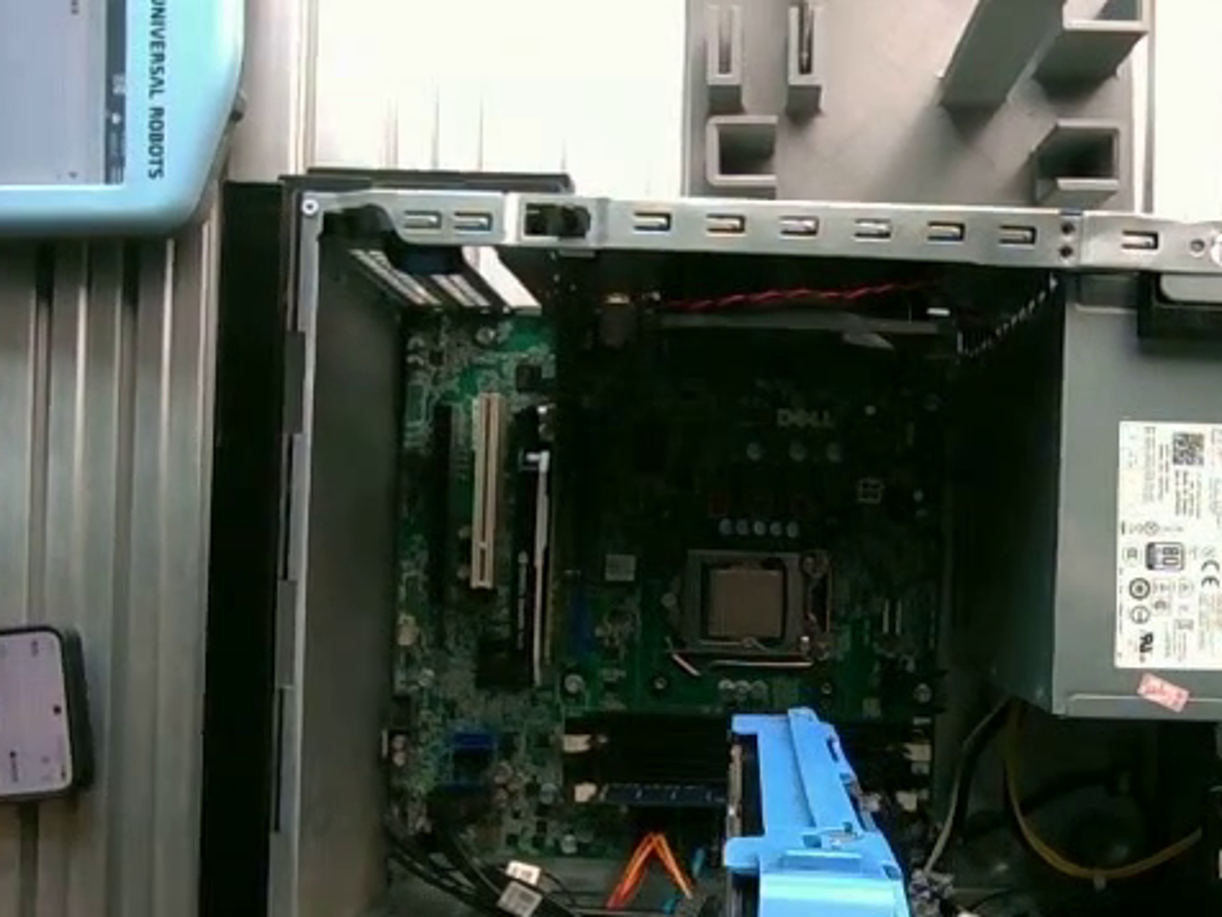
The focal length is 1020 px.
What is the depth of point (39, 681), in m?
0.46
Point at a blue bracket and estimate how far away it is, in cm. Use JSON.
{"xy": [809, 902], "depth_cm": 12.6}
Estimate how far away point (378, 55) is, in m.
0.47
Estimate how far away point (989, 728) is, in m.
0.45
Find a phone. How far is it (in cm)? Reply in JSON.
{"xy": [3, 715], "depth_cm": 45.5}
